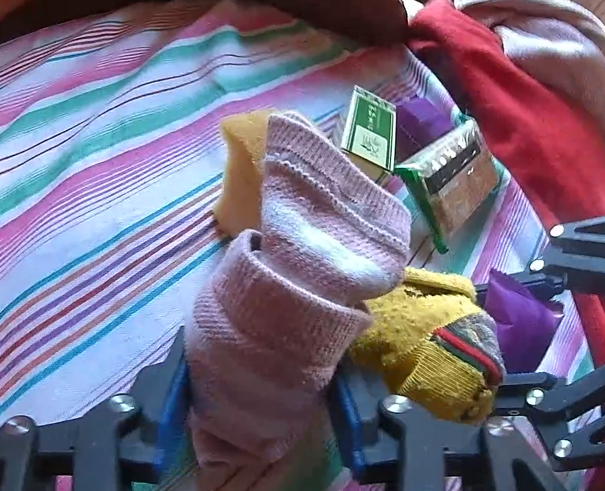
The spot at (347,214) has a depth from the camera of 4 in.
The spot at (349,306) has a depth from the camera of 4 in.
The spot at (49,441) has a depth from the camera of 2 in.
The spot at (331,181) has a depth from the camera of 4 in.
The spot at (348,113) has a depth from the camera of 8 in.
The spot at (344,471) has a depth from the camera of 5 in.
